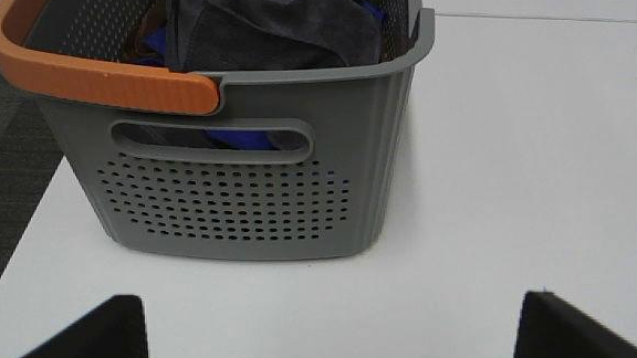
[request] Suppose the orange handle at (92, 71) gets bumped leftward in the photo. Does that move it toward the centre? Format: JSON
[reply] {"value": "no"}
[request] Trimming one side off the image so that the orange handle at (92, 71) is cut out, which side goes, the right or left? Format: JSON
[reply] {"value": "left"}
